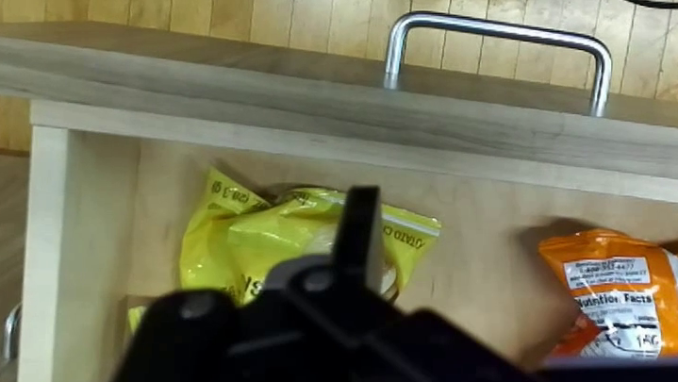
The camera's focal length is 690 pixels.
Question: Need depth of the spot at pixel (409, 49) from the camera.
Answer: 103.2 centimeters

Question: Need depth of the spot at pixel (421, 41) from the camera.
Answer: 102.7 centimeters

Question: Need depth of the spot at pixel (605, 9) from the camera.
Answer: 100.3 centimeters

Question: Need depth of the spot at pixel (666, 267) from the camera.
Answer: 32.6 centimeters

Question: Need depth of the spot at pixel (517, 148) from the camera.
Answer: 25.2 centimeters

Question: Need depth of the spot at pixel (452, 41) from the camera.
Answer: 102.5 centimeters

